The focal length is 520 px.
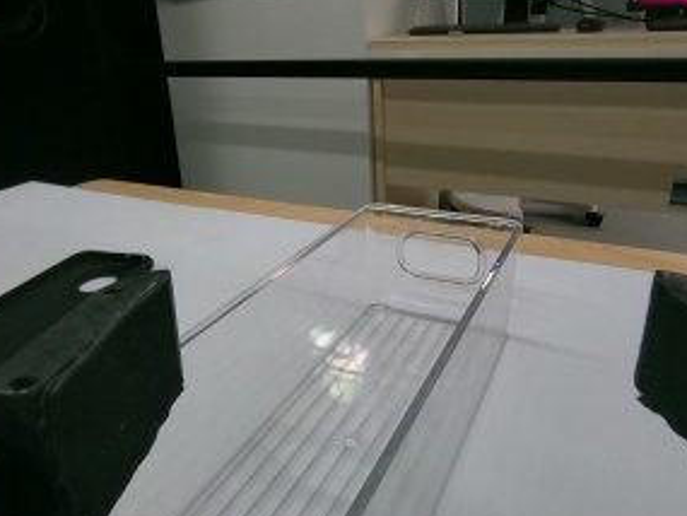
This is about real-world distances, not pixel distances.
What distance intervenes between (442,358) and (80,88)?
5.505ft

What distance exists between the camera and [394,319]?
1.121ft

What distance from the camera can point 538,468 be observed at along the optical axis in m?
0.226

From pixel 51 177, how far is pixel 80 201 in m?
1.089

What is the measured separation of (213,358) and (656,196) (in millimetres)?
1389

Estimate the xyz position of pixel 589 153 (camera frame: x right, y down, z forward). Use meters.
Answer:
(0.638, -0.272, 1.334)

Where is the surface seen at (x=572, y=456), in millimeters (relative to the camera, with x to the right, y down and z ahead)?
(104, 90, 231)

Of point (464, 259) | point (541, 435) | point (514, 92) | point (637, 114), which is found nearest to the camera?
point (541, 435)

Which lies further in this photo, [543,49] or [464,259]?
[543,49]

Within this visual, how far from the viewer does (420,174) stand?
158.7cm

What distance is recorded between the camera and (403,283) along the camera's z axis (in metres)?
0.347

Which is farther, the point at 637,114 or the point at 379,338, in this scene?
the point at 637,114

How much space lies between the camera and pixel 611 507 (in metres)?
0.206

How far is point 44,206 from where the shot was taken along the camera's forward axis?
611mm

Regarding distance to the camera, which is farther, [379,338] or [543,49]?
[543,49]

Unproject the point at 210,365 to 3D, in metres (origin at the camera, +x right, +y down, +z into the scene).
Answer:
(-0.055, 0.045, 0.219)

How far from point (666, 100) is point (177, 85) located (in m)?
1.503

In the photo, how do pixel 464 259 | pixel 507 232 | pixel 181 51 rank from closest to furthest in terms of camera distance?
1. pixel 507 232
2. pixel 464 259
3. pixel 181 51

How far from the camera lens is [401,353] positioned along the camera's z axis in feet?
1.013

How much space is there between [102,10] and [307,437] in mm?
1586

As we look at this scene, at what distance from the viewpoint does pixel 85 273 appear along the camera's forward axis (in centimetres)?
43.4

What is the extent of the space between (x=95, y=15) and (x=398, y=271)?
1488 millimetres

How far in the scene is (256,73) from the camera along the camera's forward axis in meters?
1.311
